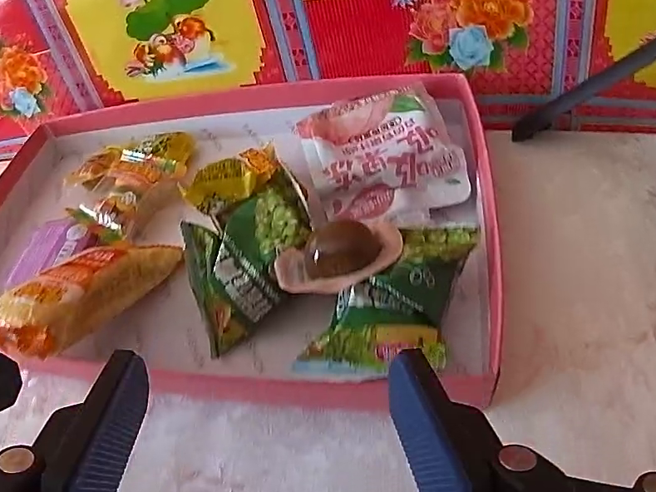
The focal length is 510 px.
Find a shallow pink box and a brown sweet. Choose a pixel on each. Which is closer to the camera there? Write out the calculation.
Shallow pink box: at (160, 327), depth ≈ 22.3 cm
Brown sweet: at (341, 248), depth ≈ 18.0 cm
Depths: 18.0 < 22.3
Closer: brown sweet
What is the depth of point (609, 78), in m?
0.188
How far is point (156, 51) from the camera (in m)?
0.280
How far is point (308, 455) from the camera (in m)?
0.170
